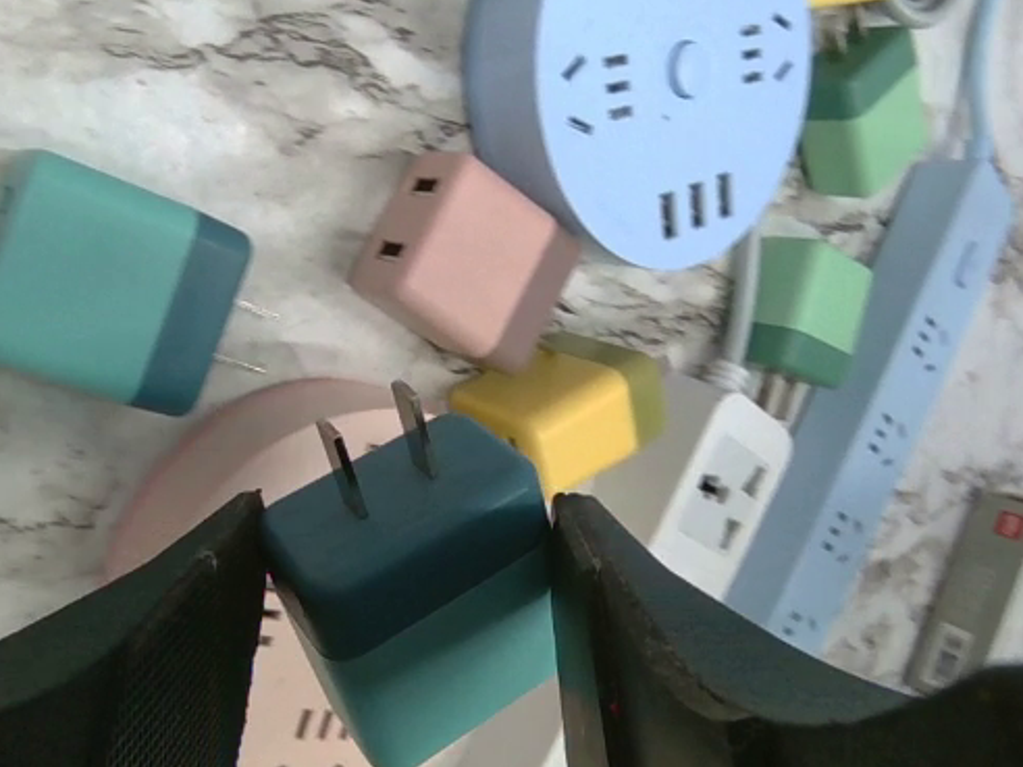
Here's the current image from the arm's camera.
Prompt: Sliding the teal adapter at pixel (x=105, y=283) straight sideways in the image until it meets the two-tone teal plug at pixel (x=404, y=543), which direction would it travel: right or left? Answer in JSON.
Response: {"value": "right"}

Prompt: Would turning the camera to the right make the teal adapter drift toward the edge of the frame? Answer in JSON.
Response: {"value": "yes"}

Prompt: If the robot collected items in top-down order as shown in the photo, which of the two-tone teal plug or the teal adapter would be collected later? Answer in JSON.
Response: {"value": "the two-tone teal plug"}

